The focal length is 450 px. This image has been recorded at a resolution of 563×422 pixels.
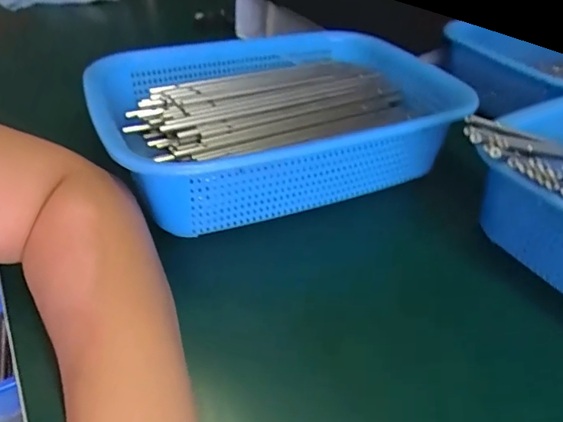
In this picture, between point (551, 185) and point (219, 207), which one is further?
point (219, 207)

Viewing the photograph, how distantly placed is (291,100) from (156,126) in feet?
0.388

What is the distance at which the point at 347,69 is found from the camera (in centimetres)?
43.3

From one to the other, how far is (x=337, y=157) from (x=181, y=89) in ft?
0.531

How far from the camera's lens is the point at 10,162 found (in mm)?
236

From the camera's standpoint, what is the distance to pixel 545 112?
13.66 inches

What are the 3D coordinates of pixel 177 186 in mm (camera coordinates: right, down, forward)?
(-63, -15, 273)

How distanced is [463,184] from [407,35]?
181 millimetres

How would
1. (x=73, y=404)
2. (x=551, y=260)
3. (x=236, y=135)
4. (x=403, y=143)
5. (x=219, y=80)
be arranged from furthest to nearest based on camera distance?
(x=219, y=80)
(x=236, y=135)
(x=403, y=143)
(x=551, y=260)
(x=73, y=404)

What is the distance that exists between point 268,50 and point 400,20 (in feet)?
0.391

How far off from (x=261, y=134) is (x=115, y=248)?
0.179m

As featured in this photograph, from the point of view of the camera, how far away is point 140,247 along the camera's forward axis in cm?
24.9

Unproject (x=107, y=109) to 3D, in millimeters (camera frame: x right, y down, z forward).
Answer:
(-122, -71, 316)

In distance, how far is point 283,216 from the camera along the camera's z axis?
13.57 inches

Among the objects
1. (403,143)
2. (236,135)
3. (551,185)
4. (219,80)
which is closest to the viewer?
(551,185)

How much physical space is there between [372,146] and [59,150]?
20.2 centimetres

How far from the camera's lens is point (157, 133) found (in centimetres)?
38.5

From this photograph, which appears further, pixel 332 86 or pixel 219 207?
pixel 332 86

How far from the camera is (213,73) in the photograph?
409 mm

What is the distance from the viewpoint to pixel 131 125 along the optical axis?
0.389 meters

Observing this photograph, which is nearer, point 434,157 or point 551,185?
point 551,185

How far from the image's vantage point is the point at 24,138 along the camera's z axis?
0.246 meters

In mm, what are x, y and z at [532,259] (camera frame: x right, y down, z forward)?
(166, 32, 299)
